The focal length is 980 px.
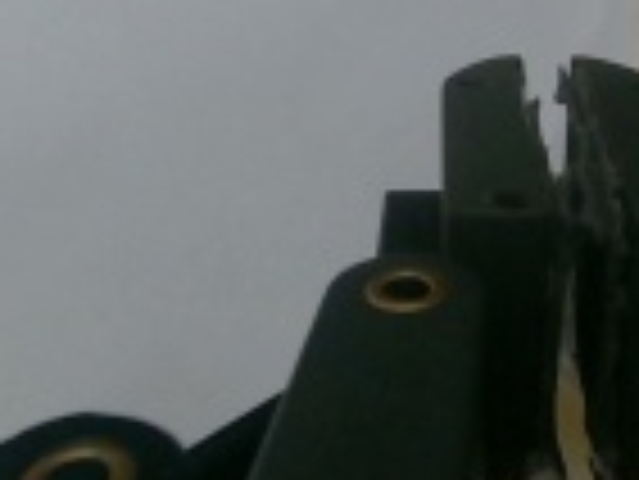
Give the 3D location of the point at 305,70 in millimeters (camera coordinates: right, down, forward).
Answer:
(-2, -34, 197)

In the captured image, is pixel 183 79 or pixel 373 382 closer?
pixel 373 382

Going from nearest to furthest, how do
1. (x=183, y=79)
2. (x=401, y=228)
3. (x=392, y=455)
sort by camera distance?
(x=392, y=455) < (x=401, y=228) < (x=183, y=79)

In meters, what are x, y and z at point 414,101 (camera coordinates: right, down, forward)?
(0.019, -0.027, 0.189)

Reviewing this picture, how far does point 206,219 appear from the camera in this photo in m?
0.181

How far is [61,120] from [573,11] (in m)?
0.105

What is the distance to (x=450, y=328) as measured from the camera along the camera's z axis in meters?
0.074

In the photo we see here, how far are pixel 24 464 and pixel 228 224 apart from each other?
0.114m

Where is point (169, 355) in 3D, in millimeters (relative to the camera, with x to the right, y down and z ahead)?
(-23, 18, 167)

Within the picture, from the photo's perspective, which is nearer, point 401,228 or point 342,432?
point 342,432

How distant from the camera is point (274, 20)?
205mm

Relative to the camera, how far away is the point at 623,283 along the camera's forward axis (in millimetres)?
82

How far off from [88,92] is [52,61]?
13mm

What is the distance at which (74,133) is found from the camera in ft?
0.643

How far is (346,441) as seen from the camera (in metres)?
0.064

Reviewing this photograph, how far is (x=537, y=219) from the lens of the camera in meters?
0.083

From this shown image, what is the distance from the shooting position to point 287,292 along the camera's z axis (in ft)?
0.560

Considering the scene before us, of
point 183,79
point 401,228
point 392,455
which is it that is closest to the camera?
point 392,455

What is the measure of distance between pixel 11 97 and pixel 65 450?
0.148 meters

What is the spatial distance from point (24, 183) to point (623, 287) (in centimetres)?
13.5

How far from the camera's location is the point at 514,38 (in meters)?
0.195
